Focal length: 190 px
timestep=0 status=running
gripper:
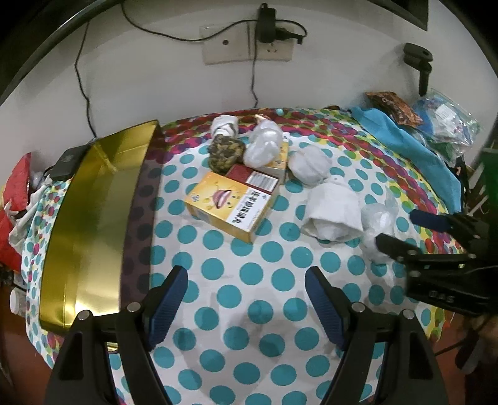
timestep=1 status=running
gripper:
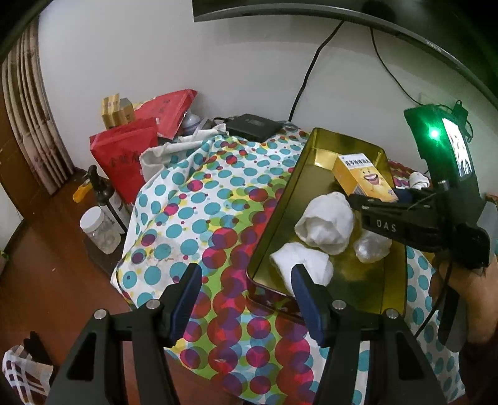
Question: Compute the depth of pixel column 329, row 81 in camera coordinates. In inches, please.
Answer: 12.6 inches

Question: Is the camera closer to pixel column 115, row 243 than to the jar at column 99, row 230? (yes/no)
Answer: no

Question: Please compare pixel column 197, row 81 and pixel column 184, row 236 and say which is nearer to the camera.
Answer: pixel column 184, row 236

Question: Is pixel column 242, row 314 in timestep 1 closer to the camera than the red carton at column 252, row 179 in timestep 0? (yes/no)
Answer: yes

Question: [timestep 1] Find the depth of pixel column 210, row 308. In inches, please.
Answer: 7.0 inches

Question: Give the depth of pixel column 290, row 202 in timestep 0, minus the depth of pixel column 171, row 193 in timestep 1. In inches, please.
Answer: -3.2 inches

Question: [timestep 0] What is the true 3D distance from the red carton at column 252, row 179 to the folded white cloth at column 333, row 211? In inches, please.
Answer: 3.8 inches

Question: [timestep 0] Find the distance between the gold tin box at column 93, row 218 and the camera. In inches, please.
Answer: 9.1 inches

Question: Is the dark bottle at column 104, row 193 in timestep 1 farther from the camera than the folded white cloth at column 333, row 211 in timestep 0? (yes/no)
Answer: yes

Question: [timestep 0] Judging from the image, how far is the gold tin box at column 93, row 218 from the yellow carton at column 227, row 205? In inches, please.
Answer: 8.7 inches

